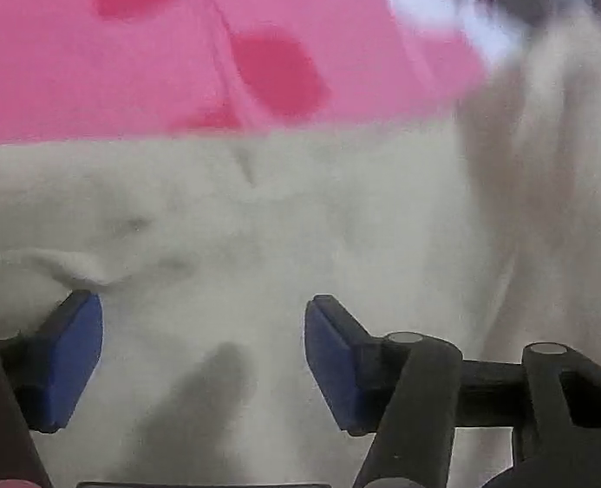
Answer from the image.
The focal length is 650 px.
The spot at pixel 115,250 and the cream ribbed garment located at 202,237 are 25 mm apart.
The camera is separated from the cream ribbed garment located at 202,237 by 173 mm.
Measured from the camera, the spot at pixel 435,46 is 352 mm away.
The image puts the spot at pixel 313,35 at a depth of 285 mm.
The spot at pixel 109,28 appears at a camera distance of 213 mm.
